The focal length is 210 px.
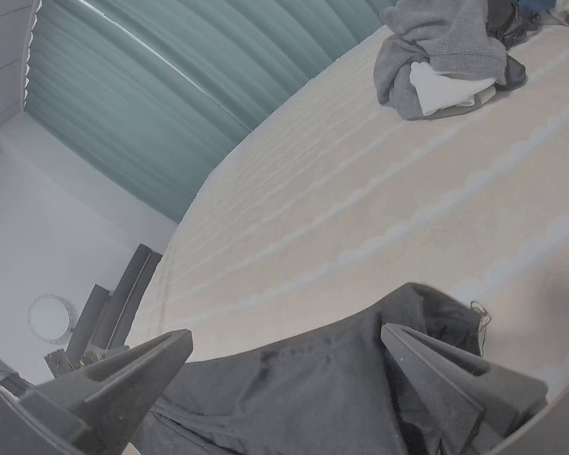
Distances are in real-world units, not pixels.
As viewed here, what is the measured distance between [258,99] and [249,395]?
153.7 centimetres

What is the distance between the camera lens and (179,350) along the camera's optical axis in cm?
7.8

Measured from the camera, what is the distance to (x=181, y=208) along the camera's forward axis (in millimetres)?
2238

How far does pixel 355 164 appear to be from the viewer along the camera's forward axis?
281mm

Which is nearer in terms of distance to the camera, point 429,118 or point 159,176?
point 429,118

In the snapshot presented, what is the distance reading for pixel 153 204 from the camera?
2230 mm

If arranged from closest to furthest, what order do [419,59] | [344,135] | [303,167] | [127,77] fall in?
[419,59] → [344,135] → [303,167] → [127,77]

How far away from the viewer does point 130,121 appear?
56.29 inches

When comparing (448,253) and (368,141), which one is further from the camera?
(368,141)

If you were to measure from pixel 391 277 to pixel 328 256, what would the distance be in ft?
0.258

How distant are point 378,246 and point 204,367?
11.06 inches

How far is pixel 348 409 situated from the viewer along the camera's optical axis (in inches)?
4.74

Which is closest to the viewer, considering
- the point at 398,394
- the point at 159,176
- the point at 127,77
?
the point at 398,394

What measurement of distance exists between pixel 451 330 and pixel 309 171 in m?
0.319

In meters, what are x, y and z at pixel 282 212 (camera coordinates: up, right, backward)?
(0.025, -0.003, -0.354)

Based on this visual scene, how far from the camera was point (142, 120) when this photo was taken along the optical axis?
142.5 cm

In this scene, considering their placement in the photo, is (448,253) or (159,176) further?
(159,176)

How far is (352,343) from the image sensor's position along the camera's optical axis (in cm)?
15.1

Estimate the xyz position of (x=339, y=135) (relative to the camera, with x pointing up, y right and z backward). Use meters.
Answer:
(0.170, 0.103, -0.361)

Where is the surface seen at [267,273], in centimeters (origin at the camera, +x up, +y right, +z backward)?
(-6.5, -2.4, -28.9)

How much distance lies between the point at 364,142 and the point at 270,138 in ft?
1.673

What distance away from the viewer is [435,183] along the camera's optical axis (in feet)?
0.569
